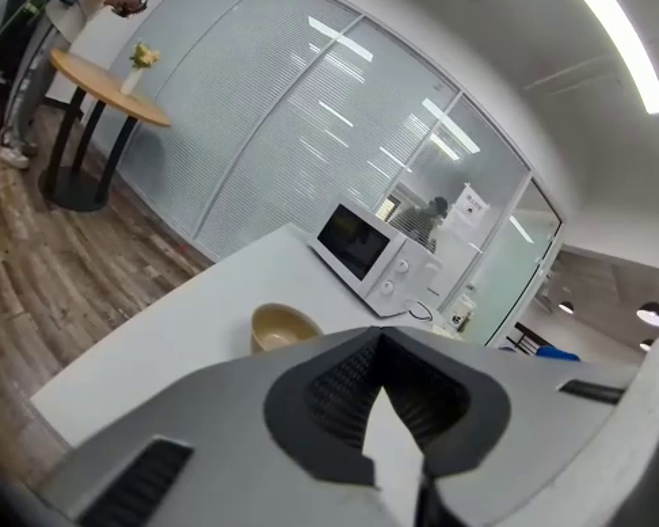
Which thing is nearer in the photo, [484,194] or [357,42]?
[357,42]

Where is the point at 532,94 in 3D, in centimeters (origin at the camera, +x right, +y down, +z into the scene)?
(202.6, -169.7, 97.9)

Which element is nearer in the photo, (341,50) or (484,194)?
(341,50)

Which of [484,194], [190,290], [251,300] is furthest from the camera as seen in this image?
[484,194]

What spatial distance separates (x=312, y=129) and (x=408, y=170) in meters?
0.822

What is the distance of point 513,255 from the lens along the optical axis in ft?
5.737

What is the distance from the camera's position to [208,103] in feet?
4.097

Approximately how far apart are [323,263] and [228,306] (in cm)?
50.2

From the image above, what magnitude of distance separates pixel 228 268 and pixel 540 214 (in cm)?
292.9

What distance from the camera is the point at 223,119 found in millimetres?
1301

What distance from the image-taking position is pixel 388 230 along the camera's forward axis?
625mm

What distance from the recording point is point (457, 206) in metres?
1.511

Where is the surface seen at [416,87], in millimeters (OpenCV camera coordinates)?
(656, -1424, 1170)

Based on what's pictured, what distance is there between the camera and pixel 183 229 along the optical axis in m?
1.605

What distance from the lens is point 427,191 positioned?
4.838ft

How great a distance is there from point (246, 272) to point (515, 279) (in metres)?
2.761

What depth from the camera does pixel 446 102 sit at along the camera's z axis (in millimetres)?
1192

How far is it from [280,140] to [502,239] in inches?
92.28

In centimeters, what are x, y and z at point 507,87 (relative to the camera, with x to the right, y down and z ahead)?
(167.2, -168.2, 103.0)

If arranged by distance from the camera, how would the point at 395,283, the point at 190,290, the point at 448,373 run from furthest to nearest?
the point at 395,283 → the point at 190,290 → the point at 448,373

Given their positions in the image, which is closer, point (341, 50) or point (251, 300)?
point (251, 300)

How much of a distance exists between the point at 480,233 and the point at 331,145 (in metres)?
1.595

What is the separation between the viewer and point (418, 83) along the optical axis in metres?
1.155
